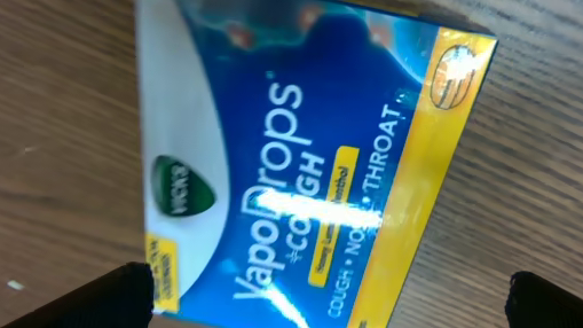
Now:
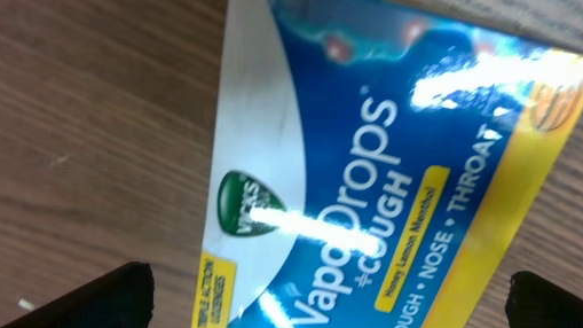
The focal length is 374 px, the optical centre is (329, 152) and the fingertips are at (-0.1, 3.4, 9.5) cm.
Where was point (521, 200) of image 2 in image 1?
[432, 177]
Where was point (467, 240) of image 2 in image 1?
[386, 216]
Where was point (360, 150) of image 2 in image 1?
[273, 133]
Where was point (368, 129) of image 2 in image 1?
[277, 112]
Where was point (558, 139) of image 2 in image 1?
[460, 116]
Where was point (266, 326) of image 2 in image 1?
[212, 300]
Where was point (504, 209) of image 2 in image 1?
[417, 186]
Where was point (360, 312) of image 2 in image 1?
[296, 287]
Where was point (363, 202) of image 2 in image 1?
[282, 181]
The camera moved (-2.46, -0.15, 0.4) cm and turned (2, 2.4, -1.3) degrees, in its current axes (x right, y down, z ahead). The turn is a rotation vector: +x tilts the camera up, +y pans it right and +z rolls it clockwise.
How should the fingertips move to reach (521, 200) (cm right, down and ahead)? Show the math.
In image 1: (432, 177)
Lens distortion: small
Corrected for the turn = (432, 177) rotated by (-2, -2.4, 1.3) degrees = (415, 192)
Shift in x = 415 − 521 = -106 px
Pixels from centre = 415 − 329 = 86 px
Depth = (focal length × move right − pixels from centre × move ahead) ÷ shift = (374 × (-2.46) − 86 × 0.4) ÷ (-106) = (-920.04 − 34.4) ÷ (-106) = -954.44 ÷ (-106) = 9.0 cm
Right of the camera = (x − centre x) × depth ÷ focal length = (521 − 329) × 9.0 ÷ 374 = 4.6 cm
Down from the camera = (y − centre y) × depth ÷ focal length = (200 − 152) × 9.0 ÷ 374 = 1.2 cm
From the fingertips = (right, down, depth) − fingertips = (4.6, 1.2, 9.0) − (-0.1, 3.4, 9.5) = (4.7, -2.2, -0.5) cm
Between the fingers? no
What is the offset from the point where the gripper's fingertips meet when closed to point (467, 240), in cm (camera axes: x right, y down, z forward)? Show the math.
In image 1: (386, 216)
Lens distortion: small
Corrected for the turn = (386, 216) rotated by (-2, -2.4, 1.3) degrees = (369, 230)
Shift in x = 369 − 467 = -98 px
Pixels from centre = 369 − 329 = 40 px
Depth = (focal length × move right − pixels from centre × move ahead) ÷ shift = (374 × (-2.46) − 40 × 0.4) ÷ (-98) = (-920.04 − 16) ÷ (-98) = -936.04 ÷ (-98) = 9.6 cm
Right of the camera = (x − centre x) × depth ÷ focal length = (467 − 329) × 9.6 ÷ 374 = 3.5 cm
Down from the camera = (y − centre y) × depth ÷ focal length = (240 − 152) × 9.6 ÷ 374 = 2.3 cm
From the fingertips = (right, down, depth) − fingertips = (3.5, 2.3, 9.6) − (-0.1, 3.4, 9.5) = (3.6, -1.1, 0.1) cm
Between the fingers? maybe
